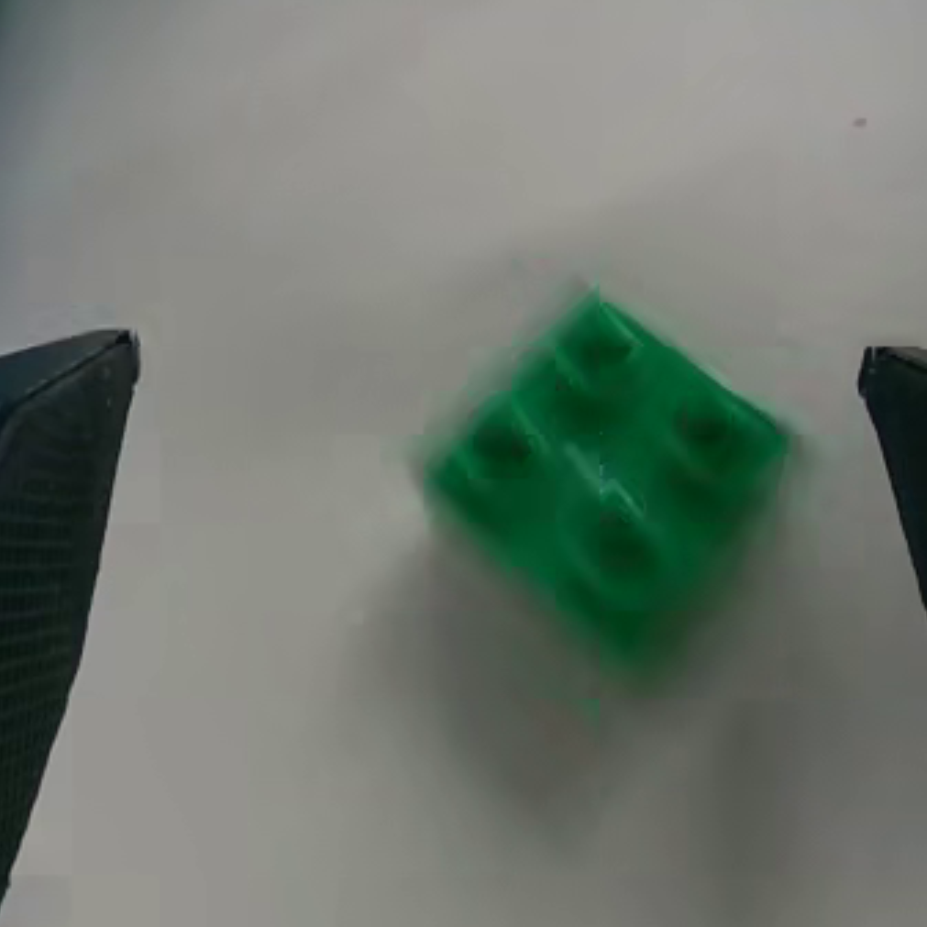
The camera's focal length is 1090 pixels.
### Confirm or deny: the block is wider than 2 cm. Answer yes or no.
Yes.

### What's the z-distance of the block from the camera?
Somewhere near 12.1 cm.

